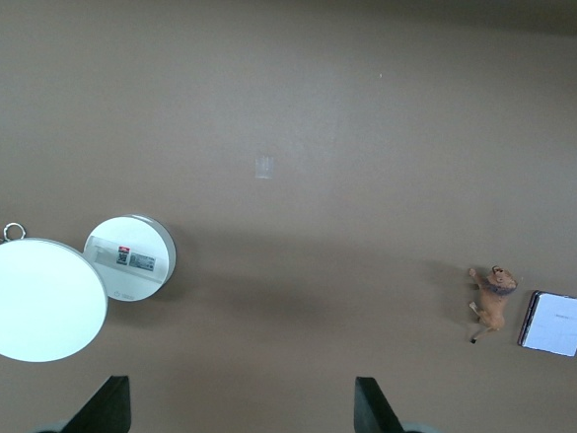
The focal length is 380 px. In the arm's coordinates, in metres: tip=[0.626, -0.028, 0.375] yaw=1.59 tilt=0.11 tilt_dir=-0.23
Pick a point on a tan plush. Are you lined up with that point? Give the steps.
Tan plush: at (497, 286)
Where the gripper would land: (267, 233)
Offset right in the picture ≈ 0.297 m
Offset up in the picture ≈ -0.063 m
Picture right, in the arm's axes = (cos(yaw), sin(yaw)) = (cos(1.59), sin(1.59)) = (-0.019, 1.000)
Picture up, in the arm's axes = (-sin(yaw), cos(yaw)) = (-1.000, -0.019)
Move = offset right · picture right + offset up · picture up = 0.297 · (-0.019, 1.000) + (-0.063) · (-1.000, -0.019) = (0.057, 0.298) m
Target = tip + move = (0.626, -0.028) + (0.057, 0.298) = (0.683, 0.270) m
Distance to move = √(0.057² + 0.298²) = 0.303 m
Lined up (within 0.02 m)? 0.303 ≥ 0.02, so no
